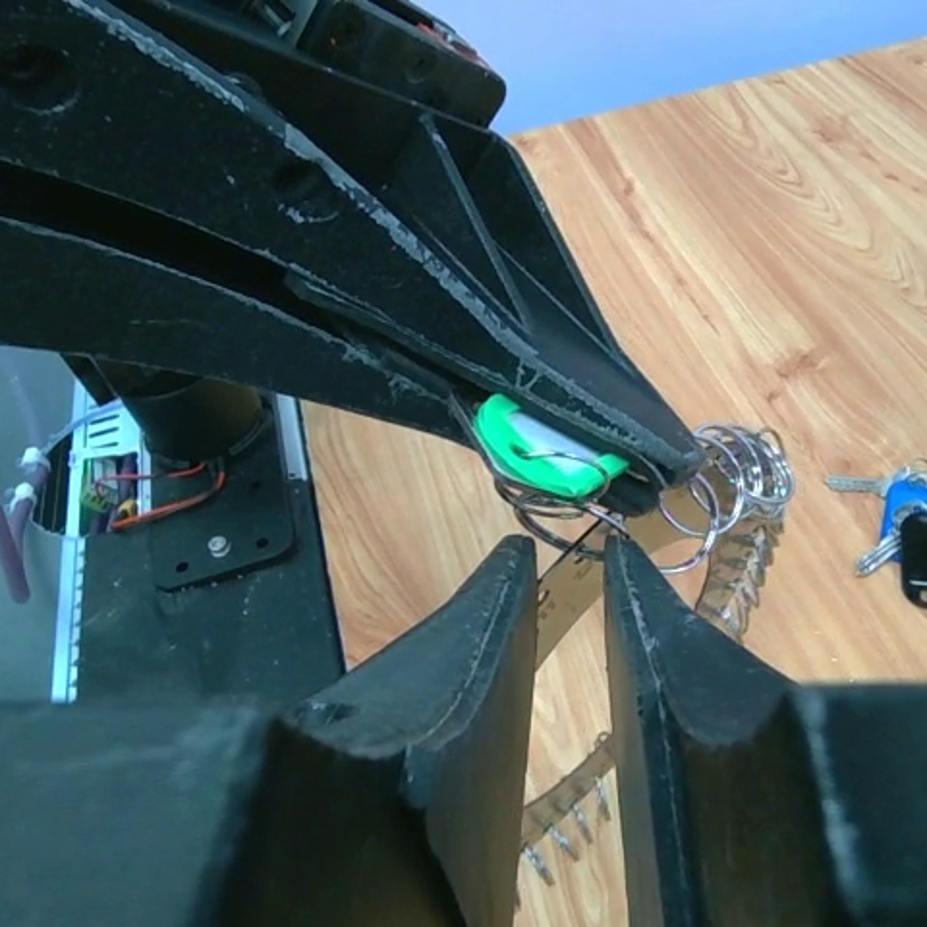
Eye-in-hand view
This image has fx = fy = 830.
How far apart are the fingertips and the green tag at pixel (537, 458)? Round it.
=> 3 cm
